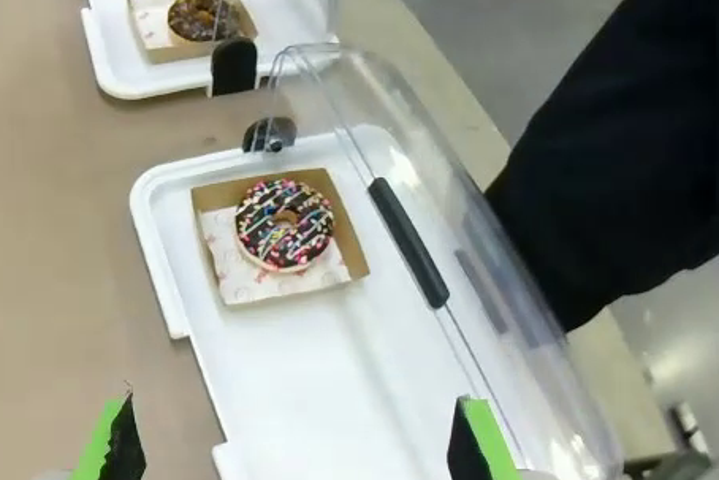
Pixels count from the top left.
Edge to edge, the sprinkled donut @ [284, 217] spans 9.0 centimeters.
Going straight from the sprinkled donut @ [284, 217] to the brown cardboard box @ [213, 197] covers 7.4 centimeters.
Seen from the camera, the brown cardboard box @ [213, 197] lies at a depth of 55.2 centimeters.
